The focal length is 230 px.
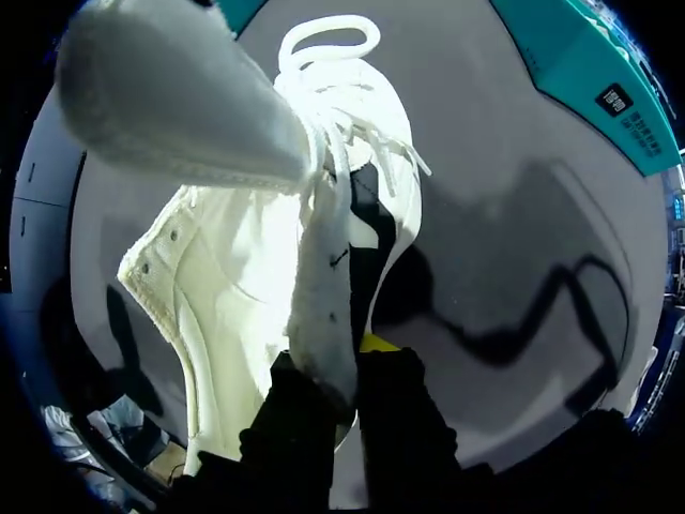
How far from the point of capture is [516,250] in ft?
0.501

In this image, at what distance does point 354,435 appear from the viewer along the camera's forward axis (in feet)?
0.532

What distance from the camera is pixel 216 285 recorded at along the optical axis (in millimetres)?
185

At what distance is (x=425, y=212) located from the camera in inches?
6.46

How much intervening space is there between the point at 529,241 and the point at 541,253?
1.9 cm

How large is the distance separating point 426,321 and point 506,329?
0.078 meters

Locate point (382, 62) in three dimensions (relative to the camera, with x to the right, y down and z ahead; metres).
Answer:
(0.035, -0.186, 0.171)

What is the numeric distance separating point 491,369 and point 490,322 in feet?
0.160

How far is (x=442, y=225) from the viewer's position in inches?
6.38

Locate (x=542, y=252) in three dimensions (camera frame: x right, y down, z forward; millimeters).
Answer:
(175, 5, 148)

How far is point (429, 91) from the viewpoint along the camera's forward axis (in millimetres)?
165

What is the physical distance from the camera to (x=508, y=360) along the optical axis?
0.149 meters

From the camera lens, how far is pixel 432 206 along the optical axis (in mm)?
163

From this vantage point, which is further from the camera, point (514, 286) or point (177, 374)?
point (177, 374)

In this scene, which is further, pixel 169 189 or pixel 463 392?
pixel 169 189

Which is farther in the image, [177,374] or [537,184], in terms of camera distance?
[177,374]

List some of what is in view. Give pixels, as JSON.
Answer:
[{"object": "shoe", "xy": [230, 278]}]

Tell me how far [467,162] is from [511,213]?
0.058m
